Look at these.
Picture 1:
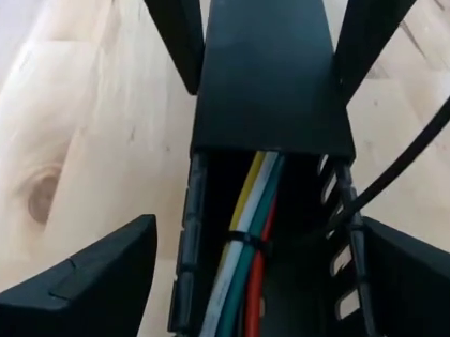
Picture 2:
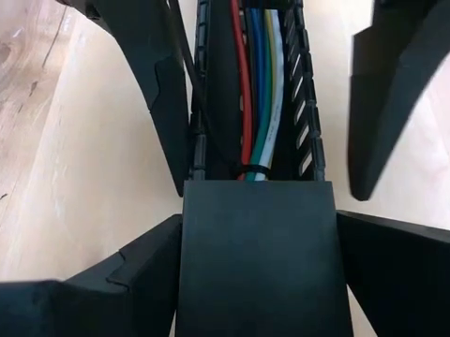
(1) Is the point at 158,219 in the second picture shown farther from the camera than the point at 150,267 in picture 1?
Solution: Yep
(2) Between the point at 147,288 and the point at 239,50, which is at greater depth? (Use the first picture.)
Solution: The point at 239,50
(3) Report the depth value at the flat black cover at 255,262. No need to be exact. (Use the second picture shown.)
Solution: Approximately 87 mm
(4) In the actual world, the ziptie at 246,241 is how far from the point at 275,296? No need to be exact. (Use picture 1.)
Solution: Approximately 26 mm
